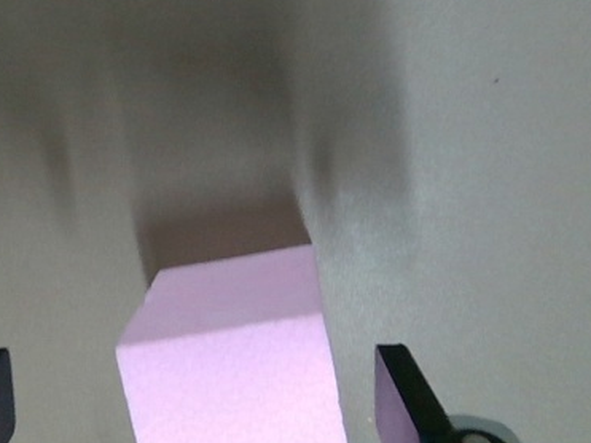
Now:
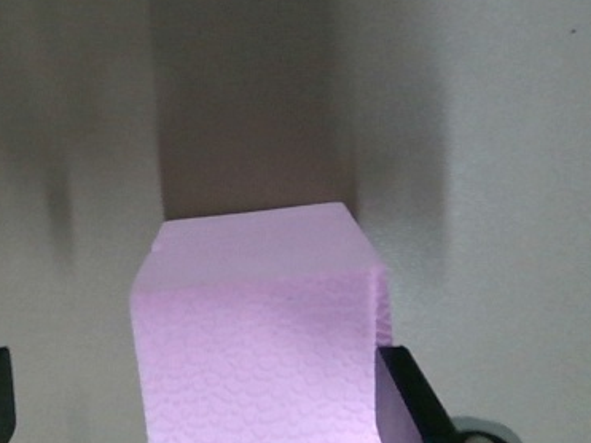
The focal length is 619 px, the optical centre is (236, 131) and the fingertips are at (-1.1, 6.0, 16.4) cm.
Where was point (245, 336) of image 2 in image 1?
[212, 378]
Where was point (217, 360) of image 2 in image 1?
[191, 398]
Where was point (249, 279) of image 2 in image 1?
[213, 330]
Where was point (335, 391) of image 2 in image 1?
[291, 419]
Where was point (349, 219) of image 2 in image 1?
[306, 264]
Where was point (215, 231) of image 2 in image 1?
[196, 281]
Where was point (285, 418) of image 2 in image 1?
out of view
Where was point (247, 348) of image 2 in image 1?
[215, 387]
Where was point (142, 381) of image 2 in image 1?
[132, 417]
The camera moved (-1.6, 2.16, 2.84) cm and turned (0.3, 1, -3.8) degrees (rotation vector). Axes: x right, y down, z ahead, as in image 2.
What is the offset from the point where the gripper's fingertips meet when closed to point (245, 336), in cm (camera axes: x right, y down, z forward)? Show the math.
In image 1: (212, 378)
Lens distortion: small
With the camera's turn undone = (212, 378) rotated by (-0.3, -1, 3.8) degrees = (185, 380)
Disparity in x = 185 − 245 = -60 px
Pixels from centre = 185 − 236 = -51 px
Depth = (focal length × move right − pixels from centre × move ahead) ÷ disparity = (619 × (-1.6) − (-51) × 2.84) ÷ (-60) = (-990.4 − (-144.84)) ÷ (-60) = -845.56 ÷ (-60) = 14.1 cm
Right of the camera = (x − centre x) × depth ÷ focal length = (245 − 236) × 14.1 ÷ 619 = 0.2 cm
Down from the camera = (y − centre y) × depth ÷ focal length = (336 − 131) × 14.1 ÷ 619 = 4.7 cm
From the fingertips = (right, down, depth) − fingertips = (0.2, 4.7, 14.1) − (-1.1, 6.0, 16.4) = (1.3, -1.3, -2.3) cm
Between the fingers? maybe
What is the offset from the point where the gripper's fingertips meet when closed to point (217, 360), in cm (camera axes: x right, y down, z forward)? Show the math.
In image 1: (191, 398)
Lens distortion: small
With the camera's turn undone = (191, 398) rotated by (-0.3, -1, 3.8) degrees = (162, 398)
Disparity in x = 162 − 217 = -55 px
Pixels from centre = 162 − 236 = -74 px
Depth = (focal length × move right − pixels from centre × move ahead) ÷ disparity = (619 × (-1.6) − (-74) × 2.84) ÷ (-55) = (-990.4 − (-210.16)) ÷ (-55) = -780.24 ÷ (-55) = 14.2 cm
Right of the camera = (x − centre x) × depth ÷ focal length = (217 − 236) × 14.2 ÷ 619 = -0.4 cm
Down from the camera = (y − centre y) × depth ÷ focal length = (360 − 131) × 14.2 ÷ 619 = 5.3 cm
From the fingertips = (right, down, depth) − fingertips = (-0.4, 5.3, 14.2) − (-1.1, 6.0, 16.4) = (0.7, -0.7, -2.2) cm
Between the fingers? yes
